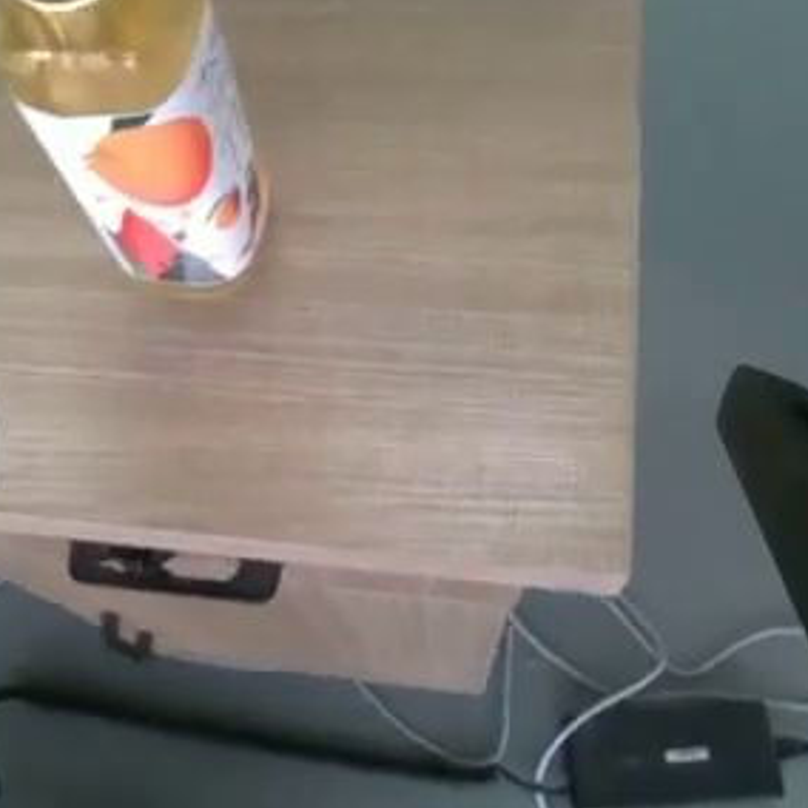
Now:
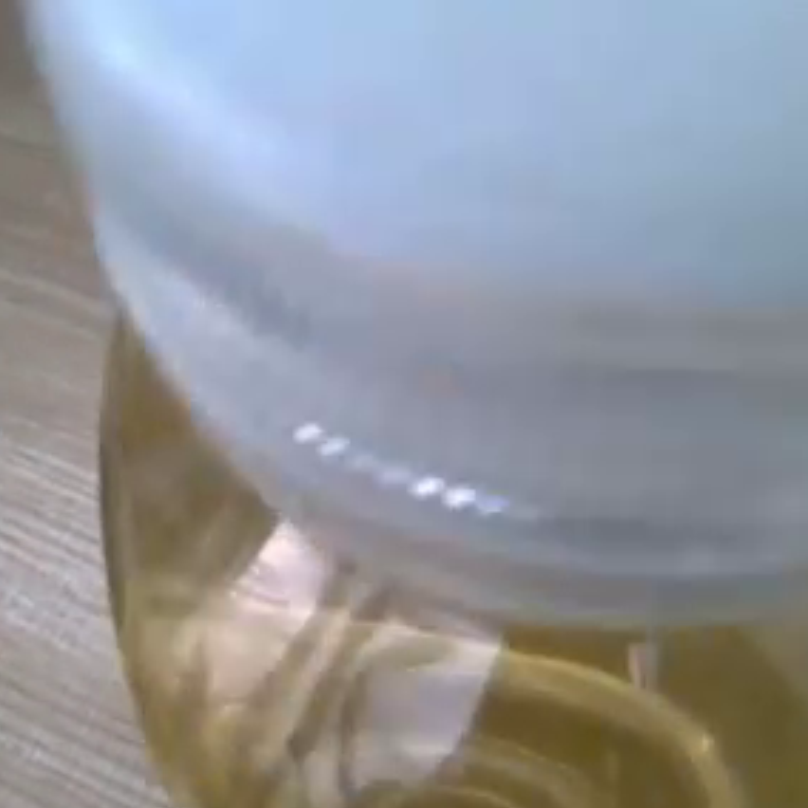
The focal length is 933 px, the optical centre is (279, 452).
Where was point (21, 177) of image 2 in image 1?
out of view
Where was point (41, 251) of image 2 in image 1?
out of view
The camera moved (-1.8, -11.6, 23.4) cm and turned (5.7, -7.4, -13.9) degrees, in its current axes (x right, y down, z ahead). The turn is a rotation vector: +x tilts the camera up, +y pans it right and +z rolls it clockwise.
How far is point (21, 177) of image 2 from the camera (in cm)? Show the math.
Match in image 1: out of view, so can't triangulate
Depth by eye ≈ 29.3 cm
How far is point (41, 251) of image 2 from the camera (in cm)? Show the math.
Match in image 1: out of view, so can't triangulate
Depth by eye ≈ 27.4 cm
